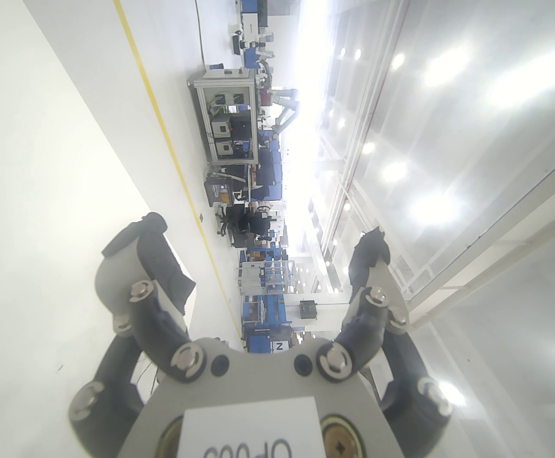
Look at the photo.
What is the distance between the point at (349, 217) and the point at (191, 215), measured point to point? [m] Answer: 5.25
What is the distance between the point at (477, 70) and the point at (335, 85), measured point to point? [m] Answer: 3.76
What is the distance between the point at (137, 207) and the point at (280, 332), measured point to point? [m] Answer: 6.25
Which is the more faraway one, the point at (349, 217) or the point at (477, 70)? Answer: point at (349, 217)
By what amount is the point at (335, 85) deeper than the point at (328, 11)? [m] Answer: 0.93
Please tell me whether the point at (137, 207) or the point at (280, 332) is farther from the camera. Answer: point at (280, 332)
